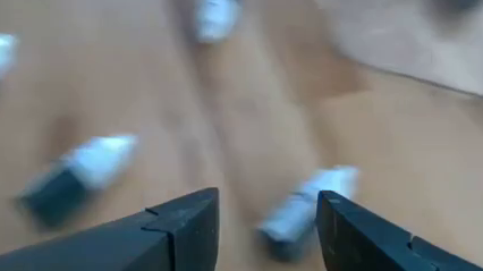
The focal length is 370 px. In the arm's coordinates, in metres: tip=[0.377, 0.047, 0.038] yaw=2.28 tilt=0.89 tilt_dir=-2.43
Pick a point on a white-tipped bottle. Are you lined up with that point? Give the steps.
White-tipped bottle: pixel (91, 167)
Going straight down, the gripper lands at: (266, 237)
Error right in the image ≈ -0.069 m
Error up in the image ≈ 0.025 m
Image right, in the arm's axes = (cos(yaw), sin(yaw)) = (cos(2.28), sin(2.28)) = (-0.651, 0.759)
Image up, in the arm's axes = (-sin(yaw), cos(yaw)) = (-0.759, -0.651)
Move = error right × image right + error up × image up = -0.069 × (-0.651, 0.759) + 0.025 × (-0.759, -0.651) = (0.026, -0.069) m
Goal = tip + move = (0.377, 0.047) + (0.026, -0.069) = (0.403, -0.022) m
Length of the move = √(0.026² + (-0.069)²) = 0.074 m
Lined up (within 0.02 m)? 0.074 ≥ 0.02, so no
